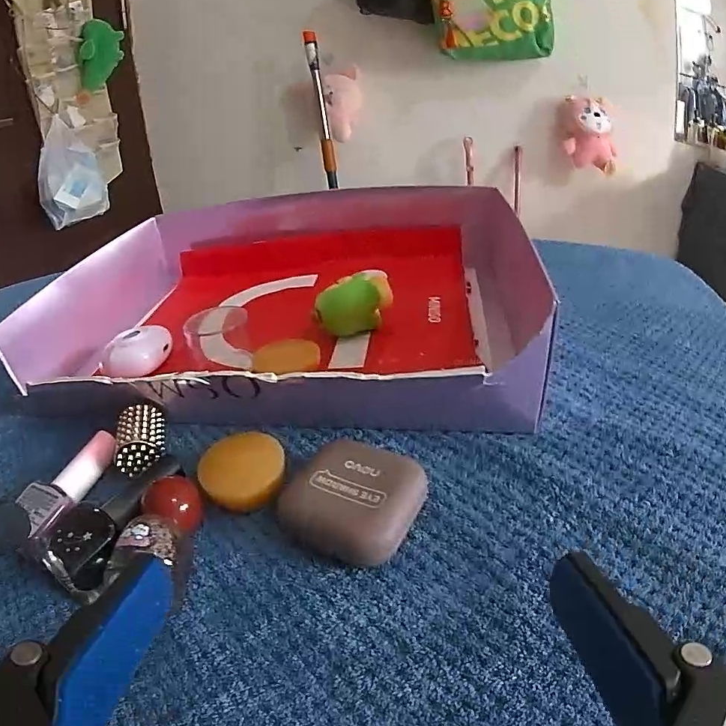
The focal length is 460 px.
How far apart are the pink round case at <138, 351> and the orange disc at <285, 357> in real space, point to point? 9.7 centimetres
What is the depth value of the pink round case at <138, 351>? 25.5 centimetres
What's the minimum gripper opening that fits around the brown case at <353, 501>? 4.9 centimetres
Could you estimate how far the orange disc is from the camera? 24.1 centimetres
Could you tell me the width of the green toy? 4.7 centimetres
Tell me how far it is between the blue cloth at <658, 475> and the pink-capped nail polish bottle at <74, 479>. 27.1 centimetres
